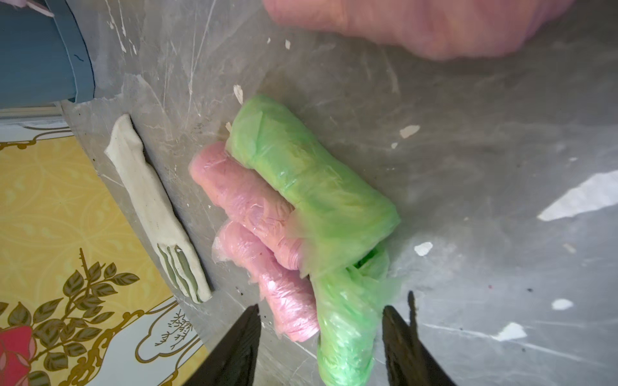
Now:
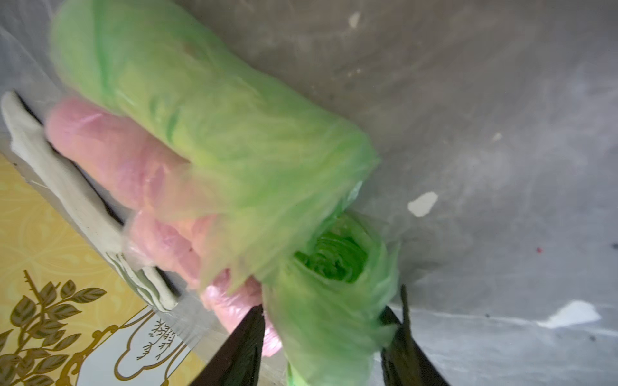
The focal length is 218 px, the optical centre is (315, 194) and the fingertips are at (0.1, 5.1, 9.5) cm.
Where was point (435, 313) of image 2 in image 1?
[426, 324]
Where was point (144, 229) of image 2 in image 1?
[231, 234]
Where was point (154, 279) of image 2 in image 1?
[198, 272]
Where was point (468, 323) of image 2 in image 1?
[448, 333]
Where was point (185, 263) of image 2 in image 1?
[256, 263]
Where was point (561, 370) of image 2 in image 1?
[508, 374]
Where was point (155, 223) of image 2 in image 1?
[239, 231]
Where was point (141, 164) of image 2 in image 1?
[249, 196]
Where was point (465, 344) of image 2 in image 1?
[446, 351]
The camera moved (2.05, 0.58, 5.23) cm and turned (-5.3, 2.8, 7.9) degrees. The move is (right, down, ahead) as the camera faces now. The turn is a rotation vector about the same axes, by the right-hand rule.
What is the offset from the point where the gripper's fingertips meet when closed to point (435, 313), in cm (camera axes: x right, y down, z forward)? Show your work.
In image 1: (426, 324)
Lens distortion: small, but non-square pixels can throw off triangulation
Depth ≈ 9.4 cm
Right of the camera ≈ 5.1 cm
Down from the camera ≈ 4.8 cm
Offset = (right, down, depth) - fingertips = (5.1, 4.8, 9.4) - (0.1, 5.1, 9.5) = (5.0, -0.3, -0.1) cm
Is that point where the fingertips would close? no
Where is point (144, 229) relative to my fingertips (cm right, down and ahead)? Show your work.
In image 1: (231, 234)
Lens distortion: small
Without the rotation = (231, 234) rotated by (5.3, -2.8, -7.9) degrees = (225, 226)
Shift in x = 225 - 144 = 81 px
Pixels from centre = 225 - 315 = -90 px
Depth = (focal length · move right - pixels from centre · move ahead) / shift = (218 · 2.05 - (-90) · 5.23) / 81 = (446.9 - (-470.7)) / 81 = 917.6 / 81 = 11.3 cm
Right of the camera = (x - centre x) · depth / focal length = (144 - 315) · 11.3 / 218 = -8.9 cm
Down from the camera = (y - centre y) · depth / focal length = (229 - 194) · 11.3 / 218 = 1.8 cm
Offset = (right, down, depth) - fingertips = (-8.9, 1.8, 11.3) - (0.1, 5.1, 9.5) = (-9.0, -3.3, 1.8) cm
Is that point where the fingertips would close? no
